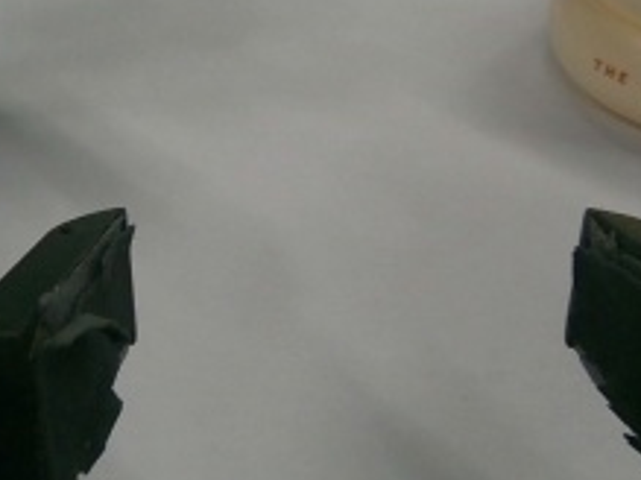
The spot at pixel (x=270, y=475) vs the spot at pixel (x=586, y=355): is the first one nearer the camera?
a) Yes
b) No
b
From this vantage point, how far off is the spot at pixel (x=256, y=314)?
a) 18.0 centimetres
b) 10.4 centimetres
a
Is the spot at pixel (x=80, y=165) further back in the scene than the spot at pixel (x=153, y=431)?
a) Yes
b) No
a
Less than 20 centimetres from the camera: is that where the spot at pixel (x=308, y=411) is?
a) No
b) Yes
b
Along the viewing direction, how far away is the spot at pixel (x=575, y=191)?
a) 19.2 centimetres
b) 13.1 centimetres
a
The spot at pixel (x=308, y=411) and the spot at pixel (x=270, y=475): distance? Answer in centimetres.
1.8 centimetres.
